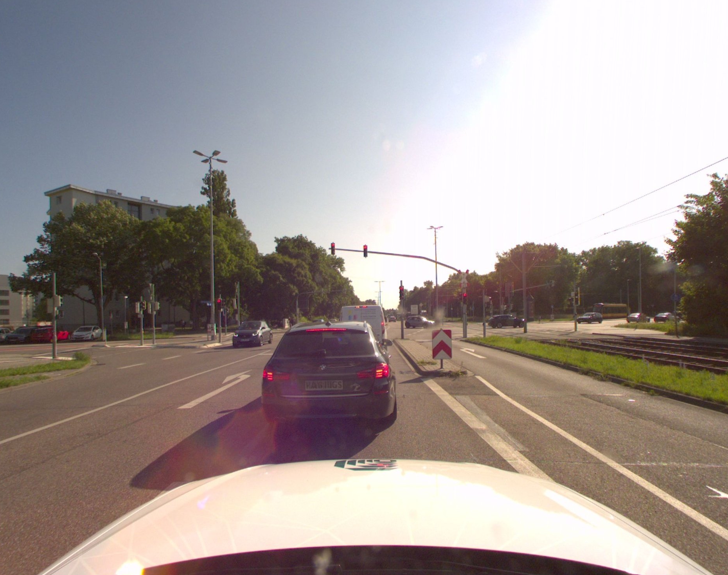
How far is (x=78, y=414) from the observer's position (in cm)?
636

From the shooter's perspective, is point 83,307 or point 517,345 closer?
point 517,345

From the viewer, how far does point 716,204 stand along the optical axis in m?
23.8

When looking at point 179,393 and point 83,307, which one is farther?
point 83,307

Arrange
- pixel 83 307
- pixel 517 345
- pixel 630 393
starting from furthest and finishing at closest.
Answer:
pixel 83 307 > pixel 517 345 > pixel 630 393

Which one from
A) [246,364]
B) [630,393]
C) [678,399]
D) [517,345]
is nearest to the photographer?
[678,399]

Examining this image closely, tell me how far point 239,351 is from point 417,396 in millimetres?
14220

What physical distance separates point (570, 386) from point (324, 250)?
6370cm

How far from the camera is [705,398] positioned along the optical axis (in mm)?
6547

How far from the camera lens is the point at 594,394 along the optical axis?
7252mm

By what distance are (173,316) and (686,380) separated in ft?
252

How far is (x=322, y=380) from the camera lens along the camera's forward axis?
463cm

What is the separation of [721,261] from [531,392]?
2674 cm

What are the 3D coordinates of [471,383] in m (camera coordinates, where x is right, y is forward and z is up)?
(2.32, 8.19, -2.08)

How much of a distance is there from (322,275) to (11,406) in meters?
59.1

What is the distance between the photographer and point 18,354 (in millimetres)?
23343

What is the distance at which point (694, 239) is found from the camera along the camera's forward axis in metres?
25.8

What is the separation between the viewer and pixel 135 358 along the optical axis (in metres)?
17.7

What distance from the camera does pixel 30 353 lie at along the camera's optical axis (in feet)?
77.4

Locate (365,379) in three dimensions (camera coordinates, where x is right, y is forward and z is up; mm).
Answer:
(3, 4616, -1127)

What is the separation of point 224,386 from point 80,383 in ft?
16.1

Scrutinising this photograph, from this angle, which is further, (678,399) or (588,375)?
(588,375)

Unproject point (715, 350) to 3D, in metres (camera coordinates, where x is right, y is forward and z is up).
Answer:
(15.44, 16.73, -2.75)
